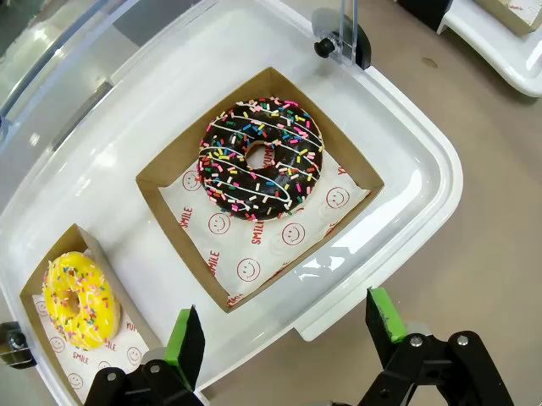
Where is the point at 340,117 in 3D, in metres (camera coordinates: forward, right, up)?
(0.237, 0.057, 0.072)

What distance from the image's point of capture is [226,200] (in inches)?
8.32

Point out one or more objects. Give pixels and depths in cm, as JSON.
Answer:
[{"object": "yellow donut", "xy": [80, 300], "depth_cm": 22.2}, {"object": "sprinkle donut", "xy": [260, 158], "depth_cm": 22.6}]

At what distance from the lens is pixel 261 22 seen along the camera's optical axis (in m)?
0.262

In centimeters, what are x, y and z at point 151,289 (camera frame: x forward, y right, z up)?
(24.4, -10.3, -7.1)

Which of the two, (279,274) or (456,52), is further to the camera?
(456,52)

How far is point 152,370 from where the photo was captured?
87mm

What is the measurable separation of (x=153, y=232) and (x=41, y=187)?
174 mm

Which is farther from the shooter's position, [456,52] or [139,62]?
[139,62]

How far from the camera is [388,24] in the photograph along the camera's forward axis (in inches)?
9.97

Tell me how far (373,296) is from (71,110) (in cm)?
32.9

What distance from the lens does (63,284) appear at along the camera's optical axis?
0.751 feet

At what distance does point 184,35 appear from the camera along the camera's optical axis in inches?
10.90

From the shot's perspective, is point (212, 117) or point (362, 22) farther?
point (362, 22)

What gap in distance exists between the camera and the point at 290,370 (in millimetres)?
228

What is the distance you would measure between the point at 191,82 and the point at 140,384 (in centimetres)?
25.6

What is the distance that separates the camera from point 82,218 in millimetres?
264

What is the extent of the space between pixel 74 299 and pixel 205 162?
0.182m
